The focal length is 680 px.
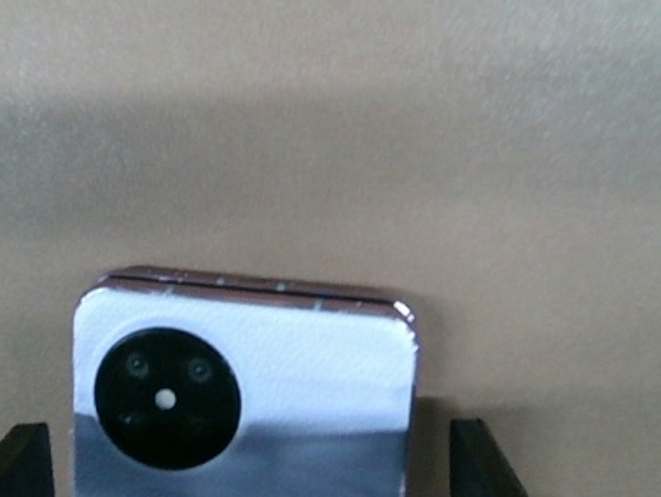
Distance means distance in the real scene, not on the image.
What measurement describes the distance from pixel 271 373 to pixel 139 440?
3.2cm

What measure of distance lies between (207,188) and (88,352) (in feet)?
0.139

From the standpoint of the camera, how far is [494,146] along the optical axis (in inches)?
5.66

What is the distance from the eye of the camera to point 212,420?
0.463ft

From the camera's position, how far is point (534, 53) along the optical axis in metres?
0.139

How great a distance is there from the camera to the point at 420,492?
16.3cm

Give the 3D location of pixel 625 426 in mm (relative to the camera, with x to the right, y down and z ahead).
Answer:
(65, 39, 157)

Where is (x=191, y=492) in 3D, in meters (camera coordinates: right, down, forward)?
(-0.029, 0.051, 0.145)

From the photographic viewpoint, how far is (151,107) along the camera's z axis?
144 mm

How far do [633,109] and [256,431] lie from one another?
10.3cm

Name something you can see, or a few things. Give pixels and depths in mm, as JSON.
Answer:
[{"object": "phone", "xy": [245, 436], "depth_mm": 142}]

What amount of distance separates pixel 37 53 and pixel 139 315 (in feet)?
0.203

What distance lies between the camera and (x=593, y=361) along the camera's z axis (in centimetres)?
15.4

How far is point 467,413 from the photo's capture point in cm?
15.8

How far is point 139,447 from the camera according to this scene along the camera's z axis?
0.468 ft
